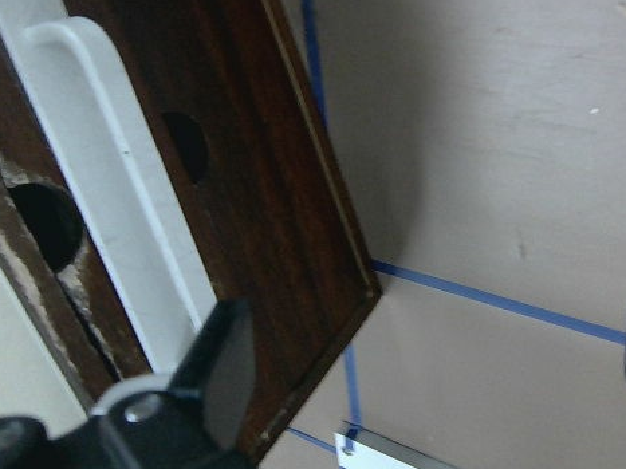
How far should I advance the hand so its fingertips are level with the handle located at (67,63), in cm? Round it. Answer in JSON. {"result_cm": 10}
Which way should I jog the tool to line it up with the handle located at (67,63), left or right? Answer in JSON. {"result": "left"}
